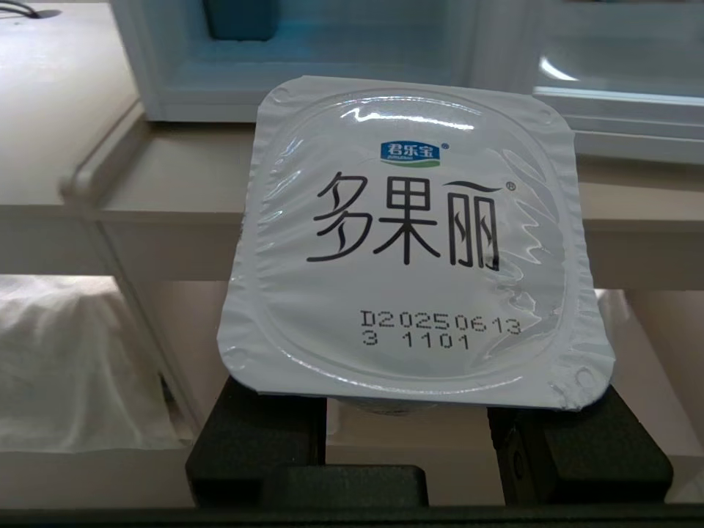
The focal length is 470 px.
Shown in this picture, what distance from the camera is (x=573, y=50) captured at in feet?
2.308

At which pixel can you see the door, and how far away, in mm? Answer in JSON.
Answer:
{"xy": [679, 125], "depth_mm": 440}

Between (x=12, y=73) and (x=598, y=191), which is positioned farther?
(x=12, y=73)

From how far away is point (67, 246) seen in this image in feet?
1.628

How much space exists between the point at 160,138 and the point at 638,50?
68.4 centimetres

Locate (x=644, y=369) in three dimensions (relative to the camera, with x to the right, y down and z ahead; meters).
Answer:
(0.551, 0.198, 0.888)

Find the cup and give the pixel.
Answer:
[412, 235]

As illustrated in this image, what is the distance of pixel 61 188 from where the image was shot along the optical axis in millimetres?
442

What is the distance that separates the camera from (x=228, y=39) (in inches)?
24.30

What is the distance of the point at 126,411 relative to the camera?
785 millimetres

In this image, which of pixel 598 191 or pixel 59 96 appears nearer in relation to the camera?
pixel 598 191

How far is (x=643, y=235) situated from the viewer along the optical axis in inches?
17.49

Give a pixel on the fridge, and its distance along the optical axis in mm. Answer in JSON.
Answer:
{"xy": [357, 54], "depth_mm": 579}

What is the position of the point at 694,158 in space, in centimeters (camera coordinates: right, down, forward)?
(32.8, -10.2, 45.1)

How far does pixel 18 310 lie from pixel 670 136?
92.1cm

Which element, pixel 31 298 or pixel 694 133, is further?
pixel 31 298

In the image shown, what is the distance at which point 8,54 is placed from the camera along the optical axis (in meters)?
0.752

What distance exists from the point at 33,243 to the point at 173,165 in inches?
6.38

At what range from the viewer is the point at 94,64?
71.4cm

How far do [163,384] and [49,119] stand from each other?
0.454m
